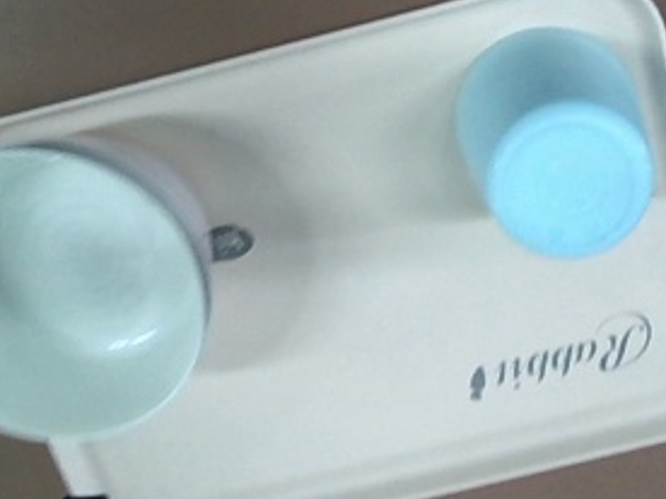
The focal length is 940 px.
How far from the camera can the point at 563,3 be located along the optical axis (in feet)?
1.175

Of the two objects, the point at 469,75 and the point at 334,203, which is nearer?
the point at 469,75

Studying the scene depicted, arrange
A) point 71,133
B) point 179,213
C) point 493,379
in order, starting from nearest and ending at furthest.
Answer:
1. point 179,213
2. point 71,133
3. point 493,379

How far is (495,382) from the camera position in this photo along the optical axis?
429 mm

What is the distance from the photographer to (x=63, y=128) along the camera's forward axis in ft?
1.312

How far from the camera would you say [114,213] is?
39.5 centimetres

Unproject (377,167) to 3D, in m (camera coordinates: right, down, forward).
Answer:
(0.019, -0.035, 0.394)

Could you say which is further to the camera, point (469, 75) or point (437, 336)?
point (437, 336)

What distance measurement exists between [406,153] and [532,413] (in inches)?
5.47

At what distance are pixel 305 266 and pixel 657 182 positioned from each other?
6.14 inches

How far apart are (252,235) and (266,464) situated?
0.116 m

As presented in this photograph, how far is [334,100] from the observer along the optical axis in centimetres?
38.4

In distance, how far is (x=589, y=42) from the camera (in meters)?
0.355

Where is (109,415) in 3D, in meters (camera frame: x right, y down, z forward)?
(-0.088, 0.065, 0.397)

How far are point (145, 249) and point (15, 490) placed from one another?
0.512ft

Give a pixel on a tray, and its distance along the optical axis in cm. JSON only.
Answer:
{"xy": [375, 415], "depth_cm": 44.3}

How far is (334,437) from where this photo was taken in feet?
1.473

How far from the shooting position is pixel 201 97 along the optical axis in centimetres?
38.9
